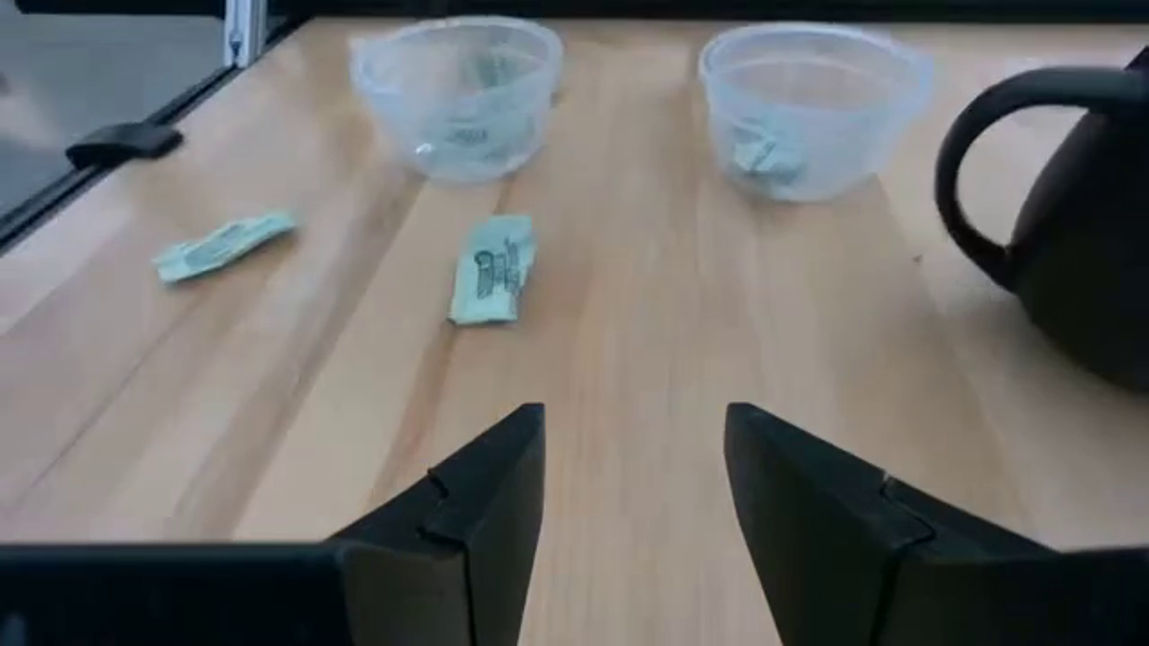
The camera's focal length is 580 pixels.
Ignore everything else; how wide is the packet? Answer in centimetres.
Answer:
About 3.3 centimeters
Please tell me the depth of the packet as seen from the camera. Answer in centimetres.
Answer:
About 24.7 centimeters
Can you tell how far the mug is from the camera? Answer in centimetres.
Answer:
About 17.7 centimeters
